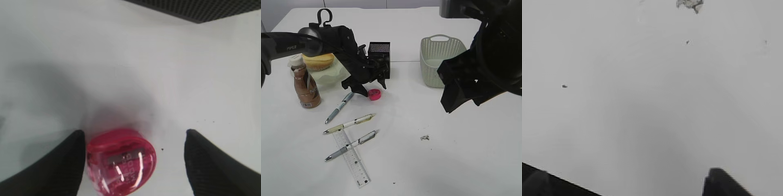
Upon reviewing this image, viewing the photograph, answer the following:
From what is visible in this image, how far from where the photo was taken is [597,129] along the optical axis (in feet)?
1.162

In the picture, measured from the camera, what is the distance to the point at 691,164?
1.143 ft

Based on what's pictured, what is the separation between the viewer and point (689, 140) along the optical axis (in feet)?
1.139

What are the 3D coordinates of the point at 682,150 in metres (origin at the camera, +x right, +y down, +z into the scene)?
(0.028, 0.049, 0.348)

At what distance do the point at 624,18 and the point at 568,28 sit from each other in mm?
54

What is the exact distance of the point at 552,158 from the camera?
36.0 cm

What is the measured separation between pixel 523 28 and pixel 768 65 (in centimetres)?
23.3

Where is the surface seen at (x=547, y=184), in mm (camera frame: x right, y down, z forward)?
(-31, 25, 106)

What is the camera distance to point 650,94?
34.7cm

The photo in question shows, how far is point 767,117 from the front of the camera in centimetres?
34.0

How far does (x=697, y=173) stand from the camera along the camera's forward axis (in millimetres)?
349

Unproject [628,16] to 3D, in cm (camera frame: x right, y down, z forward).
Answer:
(-2.2, -7.7, 34.3)

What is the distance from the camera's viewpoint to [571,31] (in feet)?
1.144

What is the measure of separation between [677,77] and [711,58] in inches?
1.36

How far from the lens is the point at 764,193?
34.5 centimetres

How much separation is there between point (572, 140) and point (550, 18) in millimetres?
120

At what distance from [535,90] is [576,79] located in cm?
4.3

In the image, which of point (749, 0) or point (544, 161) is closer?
point (749, 0)

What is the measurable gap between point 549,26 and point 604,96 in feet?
0.284
